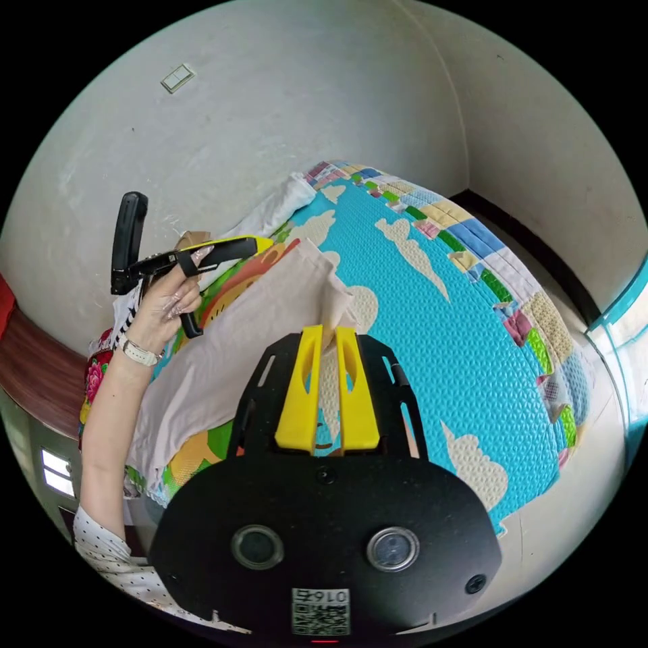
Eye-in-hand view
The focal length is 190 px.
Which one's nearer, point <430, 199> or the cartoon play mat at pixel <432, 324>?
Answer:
Closer: the cartoon play mat at pixel <432, 324>
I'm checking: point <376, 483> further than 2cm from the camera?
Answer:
yep
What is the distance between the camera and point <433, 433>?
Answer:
Depth: 6.9in.
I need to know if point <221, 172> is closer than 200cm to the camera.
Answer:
yep
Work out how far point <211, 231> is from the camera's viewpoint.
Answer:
I'd say 33.2in.
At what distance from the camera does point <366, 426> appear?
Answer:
About 2.5in.
